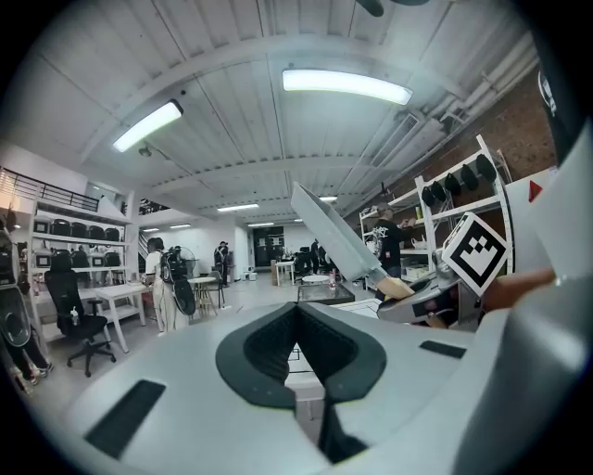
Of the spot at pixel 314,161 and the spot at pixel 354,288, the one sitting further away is the spot at pixel 354,288.
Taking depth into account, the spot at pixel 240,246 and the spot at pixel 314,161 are 4.05m apart.
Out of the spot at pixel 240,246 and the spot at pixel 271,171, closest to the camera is the spot at pixel 271,171.
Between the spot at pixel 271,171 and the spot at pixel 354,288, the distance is 3.55m.
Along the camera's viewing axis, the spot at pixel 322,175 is 3.29m out.
